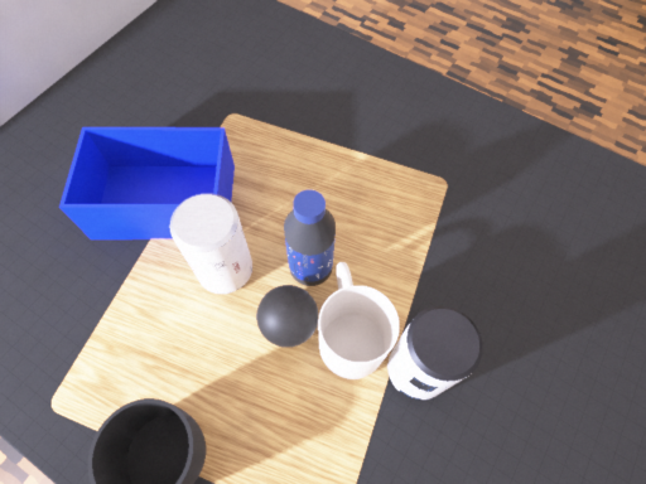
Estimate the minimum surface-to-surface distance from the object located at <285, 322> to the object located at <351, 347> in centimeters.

Roughly 0.5 cm

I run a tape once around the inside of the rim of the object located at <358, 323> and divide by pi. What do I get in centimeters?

Roughly 7.4 cm

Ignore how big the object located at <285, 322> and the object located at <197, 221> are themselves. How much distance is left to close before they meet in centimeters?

Roughly 3.8 cm

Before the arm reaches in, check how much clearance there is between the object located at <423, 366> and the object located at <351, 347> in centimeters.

Roughly 0.4 cm

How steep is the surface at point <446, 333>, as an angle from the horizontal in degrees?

Roughly 0°

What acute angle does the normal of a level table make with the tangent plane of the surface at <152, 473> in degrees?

Roughly 90°

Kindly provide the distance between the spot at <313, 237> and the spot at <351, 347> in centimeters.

Roughly 14.2 cm

